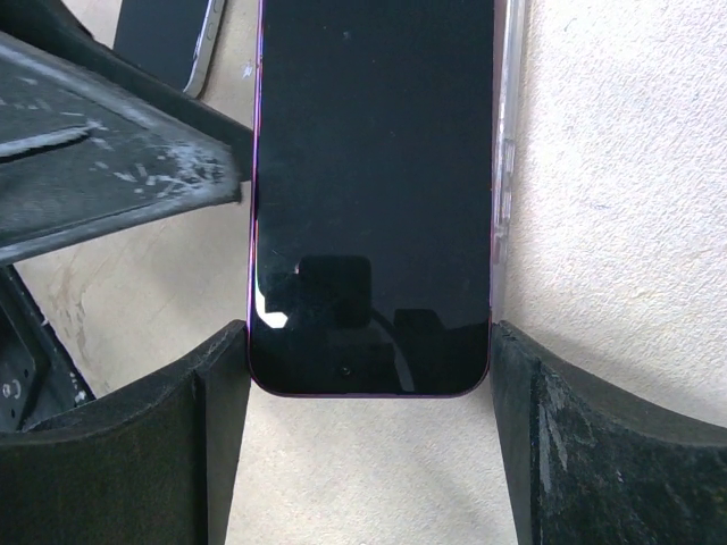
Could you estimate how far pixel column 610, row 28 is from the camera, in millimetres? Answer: 139 mm.
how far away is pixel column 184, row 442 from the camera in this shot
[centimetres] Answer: 9.3 cm.
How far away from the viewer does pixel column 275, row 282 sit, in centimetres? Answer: 14.1 cm.
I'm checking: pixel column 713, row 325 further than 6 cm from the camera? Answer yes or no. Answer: Yes.
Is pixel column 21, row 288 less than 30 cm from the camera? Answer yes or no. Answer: No.
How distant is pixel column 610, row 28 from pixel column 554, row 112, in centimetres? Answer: 2.6 cm.
